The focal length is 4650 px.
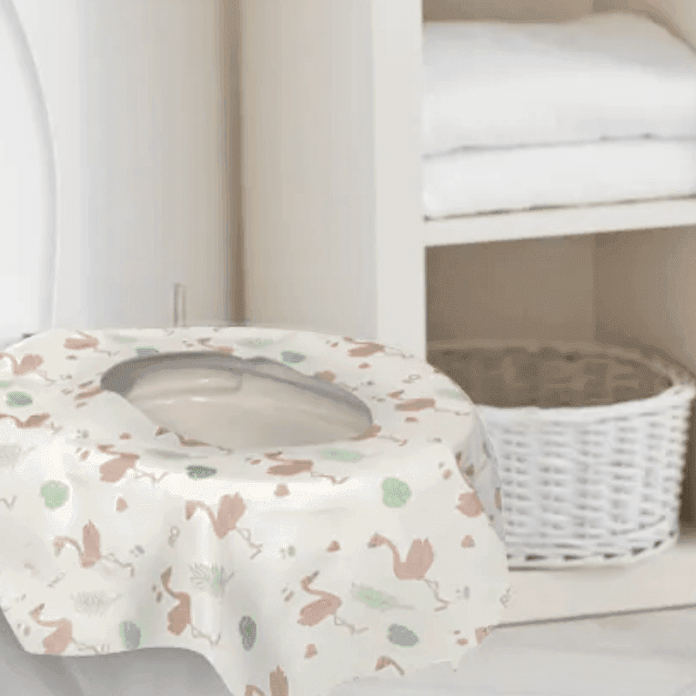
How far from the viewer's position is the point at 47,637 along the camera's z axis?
3.47 m

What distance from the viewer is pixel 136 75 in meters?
4.87

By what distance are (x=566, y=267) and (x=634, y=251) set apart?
0.66 feet

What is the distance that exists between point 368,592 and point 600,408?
1.39 meters

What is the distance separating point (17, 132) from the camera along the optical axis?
13.2 ft

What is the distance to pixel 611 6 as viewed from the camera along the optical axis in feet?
17.5

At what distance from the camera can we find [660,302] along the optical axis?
526 centimetres

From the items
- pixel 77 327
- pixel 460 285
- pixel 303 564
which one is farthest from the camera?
pixel 460 285

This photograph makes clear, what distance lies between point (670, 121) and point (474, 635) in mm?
1414

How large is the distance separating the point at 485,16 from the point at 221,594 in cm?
209

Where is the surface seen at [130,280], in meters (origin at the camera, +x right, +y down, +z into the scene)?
(-0.23, -0.07, 4.89)

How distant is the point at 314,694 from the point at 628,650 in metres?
1.33

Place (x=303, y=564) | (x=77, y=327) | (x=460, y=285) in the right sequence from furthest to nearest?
(x=460, y=285) → (x=77, y=327) → (x=303, y=564)

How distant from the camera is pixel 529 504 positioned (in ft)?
15.9

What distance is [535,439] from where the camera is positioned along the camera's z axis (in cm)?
478

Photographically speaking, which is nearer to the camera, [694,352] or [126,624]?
[126,624]

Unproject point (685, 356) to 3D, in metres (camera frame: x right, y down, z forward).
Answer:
(0.37, 0.01, 5.17)

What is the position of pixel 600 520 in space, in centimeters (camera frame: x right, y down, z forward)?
(26, 18, 485)

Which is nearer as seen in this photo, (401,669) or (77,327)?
(401,669)

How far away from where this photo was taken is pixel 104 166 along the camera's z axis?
4.79m

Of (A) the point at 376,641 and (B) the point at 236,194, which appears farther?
(B) the point at 236,194

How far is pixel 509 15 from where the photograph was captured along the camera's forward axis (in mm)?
5435

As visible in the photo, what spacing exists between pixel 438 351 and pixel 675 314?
0.32 meters
